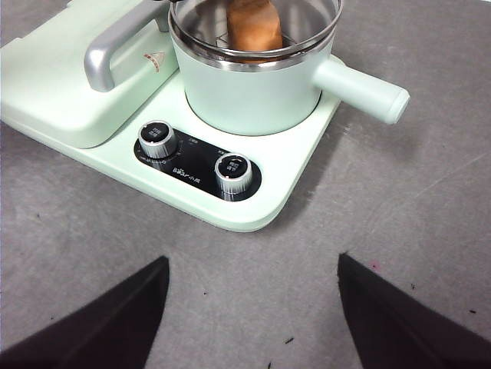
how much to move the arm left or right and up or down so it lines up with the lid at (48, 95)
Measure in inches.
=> 8 in left and 1 in up.
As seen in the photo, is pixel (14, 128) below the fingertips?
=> No.
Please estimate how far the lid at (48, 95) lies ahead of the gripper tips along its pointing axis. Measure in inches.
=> 10 in.
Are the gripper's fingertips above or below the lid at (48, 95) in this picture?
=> Below.
